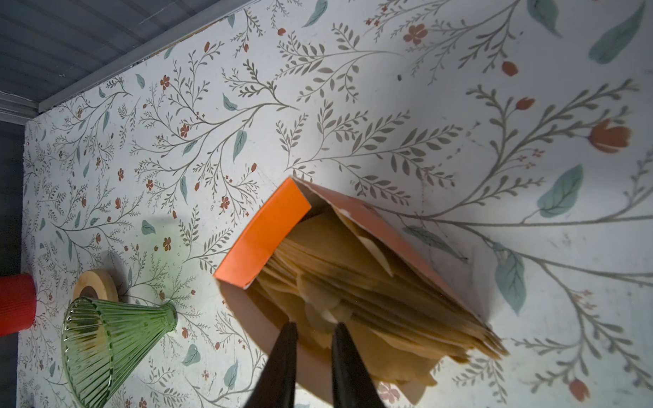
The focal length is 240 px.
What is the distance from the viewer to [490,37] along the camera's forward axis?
0.522 ft

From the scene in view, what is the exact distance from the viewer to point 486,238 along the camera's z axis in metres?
0.158

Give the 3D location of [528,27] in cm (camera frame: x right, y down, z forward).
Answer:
(12.4, -10.2, 15.2)

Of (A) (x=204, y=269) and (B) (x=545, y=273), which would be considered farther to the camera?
(A) (x=204, y=269)

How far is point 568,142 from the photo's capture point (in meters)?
0.143

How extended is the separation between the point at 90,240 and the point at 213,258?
0.281m

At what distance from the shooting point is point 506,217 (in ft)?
0.506

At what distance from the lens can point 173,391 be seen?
0.276 meters

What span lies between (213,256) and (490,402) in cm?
25.5

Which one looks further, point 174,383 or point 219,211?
point 174,383

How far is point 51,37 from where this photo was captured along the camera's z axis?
33.2cm

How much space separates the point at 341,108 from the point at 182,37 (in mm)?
265

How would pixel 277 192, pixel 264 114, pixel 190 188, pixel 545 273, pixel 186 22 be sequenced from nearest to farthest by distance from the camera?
pixel 277 192, pixel 545 273, pixel 264 114, pixel 190 188, pixel 186 22

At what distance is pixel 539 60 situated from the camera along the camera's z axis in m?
0.149

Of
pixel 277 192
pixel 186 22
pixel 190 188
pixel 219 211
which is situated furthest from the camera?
pixel 186 22

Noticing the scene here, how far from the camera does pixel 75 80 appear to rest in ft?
1.437

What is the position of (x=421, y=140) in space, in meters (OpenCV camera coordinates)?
(0.068, -0.043, 0.174)

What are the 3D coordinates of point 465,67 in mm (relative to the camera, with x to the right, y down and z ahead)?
(93, -87, 164)

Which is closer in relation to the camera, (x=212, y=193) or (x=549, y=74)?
(x=549, y=74)

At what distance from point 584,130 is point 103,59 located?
0.612m

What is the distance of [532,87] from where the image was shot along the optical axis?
150 millimetres

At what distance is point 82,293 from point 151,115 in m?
0.255

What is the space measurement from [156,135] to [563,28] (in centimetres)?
39.4
